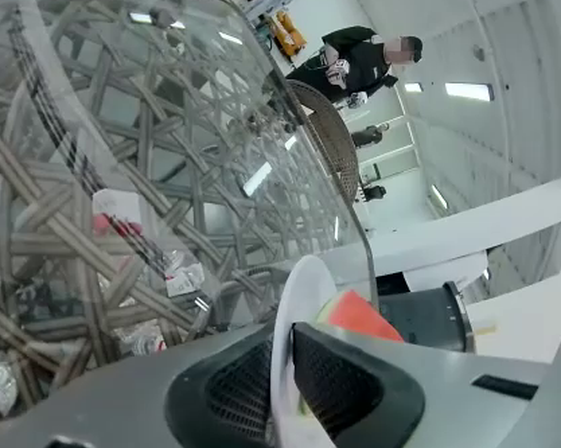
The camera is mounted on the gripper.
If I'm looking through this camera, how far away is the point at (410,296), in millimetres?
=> Roughly 1094 mm
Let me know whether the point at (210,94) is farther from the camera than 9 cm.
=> Yep
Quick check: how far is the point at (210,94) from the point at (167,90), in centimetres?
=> Roughly 4.6 cm
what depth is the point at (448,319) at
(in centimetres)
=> Roughly 83.4 cm
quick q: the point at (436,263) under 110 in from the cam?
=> Yep
